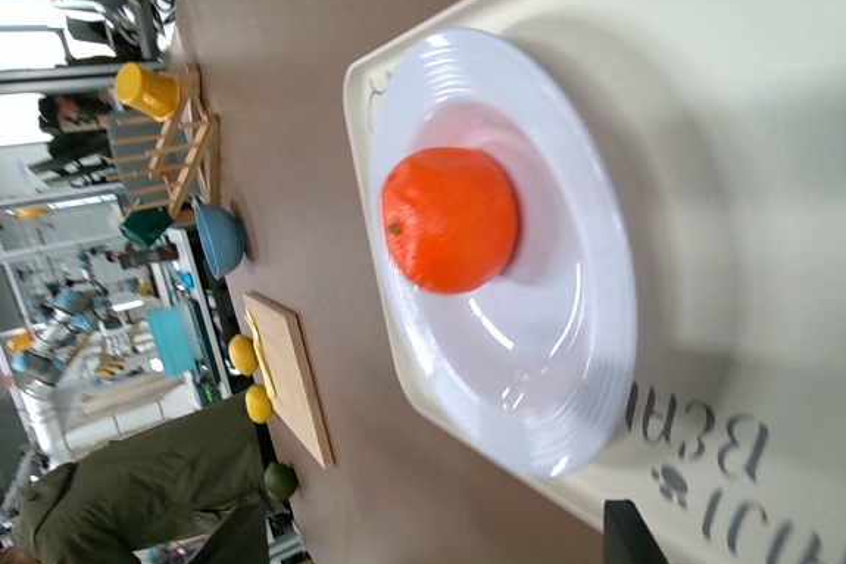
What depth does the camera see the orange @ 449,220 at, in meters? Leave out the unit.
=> 0.271
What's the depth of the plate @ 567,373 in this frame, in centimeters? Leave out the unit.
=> 29.7
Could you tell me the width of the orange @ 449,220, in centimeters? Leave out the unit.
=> 6.9
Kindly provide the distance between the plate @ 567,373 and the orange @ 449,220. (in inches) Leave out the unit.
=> 3.9
